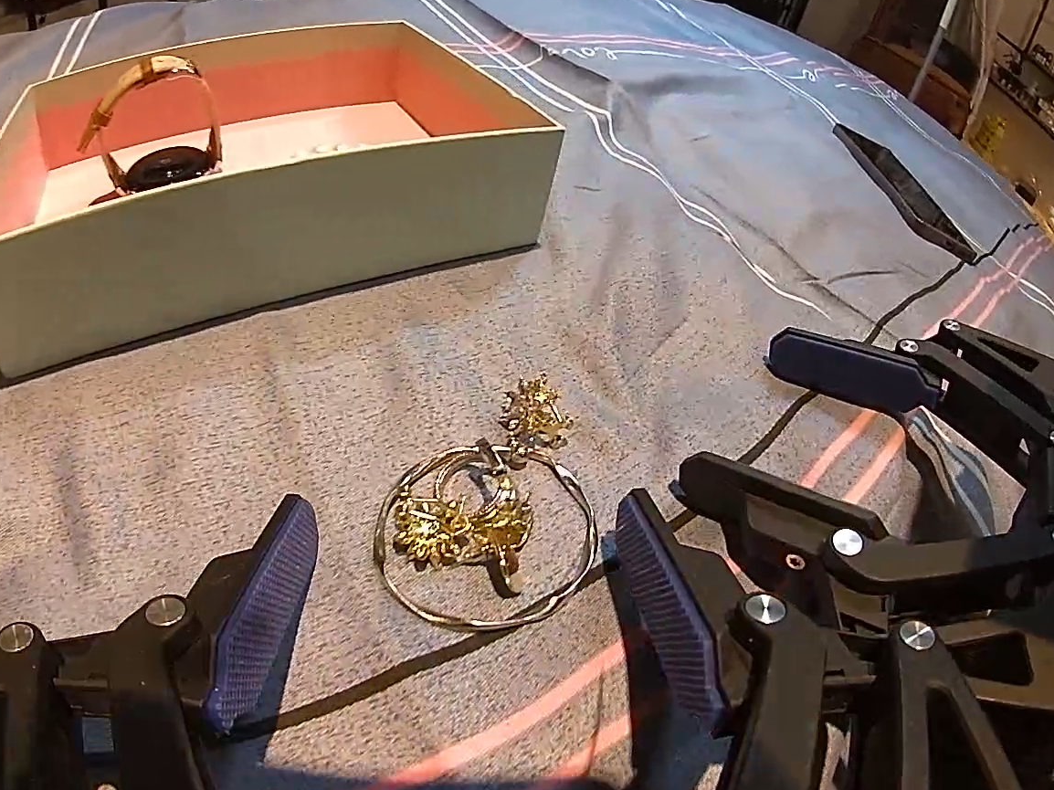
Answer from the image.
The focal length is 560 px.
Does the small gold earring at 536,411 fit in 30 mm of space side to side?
yes
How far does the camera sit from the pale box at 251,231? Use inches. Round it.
From the lens, the pale box at 251,231 is about 6 in away.
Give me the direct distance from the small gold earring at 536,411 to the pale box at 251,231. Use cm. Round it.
A straight line from the small gold earring at 536,411 to the pale box at 251,231 would be 9 cm long.
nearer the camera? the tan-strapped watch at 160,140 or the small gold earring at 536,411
Weighing the tan-strapped watch at 160,140 against the small gold earring at 536,411 for camera distance, the nearer is the small gold earring.
